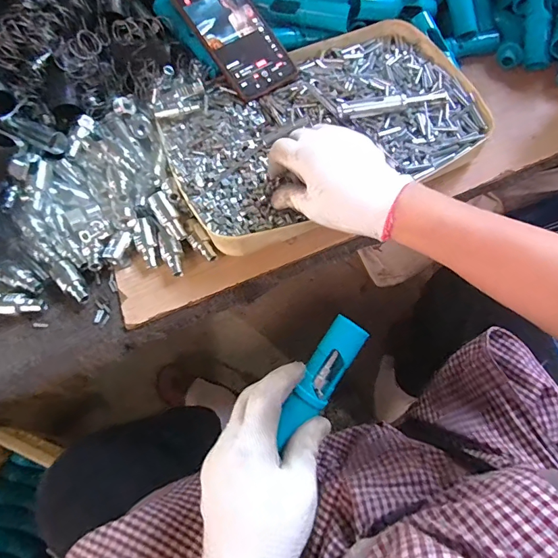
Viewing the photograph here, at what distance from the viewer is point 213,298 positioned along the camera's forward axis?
1.424 ft

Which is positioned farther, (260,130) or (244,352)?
(244,352)

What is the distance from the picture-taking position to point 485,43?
1.668 feet

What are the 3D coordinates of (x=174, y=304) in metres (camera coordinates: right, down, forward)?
(-0.100, 0.022, 0.427)

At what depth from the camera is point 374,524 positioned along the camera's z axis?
0.38 meters

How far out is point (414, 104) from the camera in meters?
0.44

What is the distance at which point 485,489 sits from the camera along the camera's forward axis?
28.9 cm

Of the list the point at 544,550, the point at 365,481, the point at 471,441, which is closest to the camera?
the point at 544,550

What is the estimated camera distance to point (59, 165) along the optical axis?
1.543ft

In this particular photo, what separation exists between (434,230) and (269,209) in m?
0.15

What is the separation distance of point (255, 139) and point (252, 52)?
12.3 cm

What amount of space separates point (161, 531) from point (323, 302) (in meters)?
0.72

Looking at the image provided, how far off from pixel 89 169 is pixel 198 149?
13.0 centimetres

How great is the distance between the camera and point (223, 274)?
42.8cm

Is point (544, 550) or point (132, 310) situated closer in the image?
point (544, 550)

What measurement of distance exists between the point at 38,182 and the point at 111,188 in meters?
0.07

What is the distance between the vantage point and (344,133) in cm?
37.0

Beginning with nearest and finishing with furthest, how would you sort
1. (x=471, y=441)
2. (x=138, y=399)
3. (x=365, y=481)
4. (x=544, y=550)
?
(x=544, y=550), (x=365, y=481), (x=471, y=441), (x=138, y=399)

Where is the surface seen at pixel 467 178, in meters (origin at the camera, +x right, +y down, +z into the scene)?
(0.213, -0.114, 0.452)

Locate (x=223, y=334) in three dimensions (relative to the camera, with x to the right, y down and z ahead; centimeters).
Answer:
(-12.4, 12.1, 100.2)

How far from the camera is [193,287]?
428mm

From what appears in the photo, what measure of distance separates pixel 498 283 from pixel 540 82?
1.138 ft

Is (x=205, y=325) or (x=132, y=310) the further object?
(x=205, y=325)
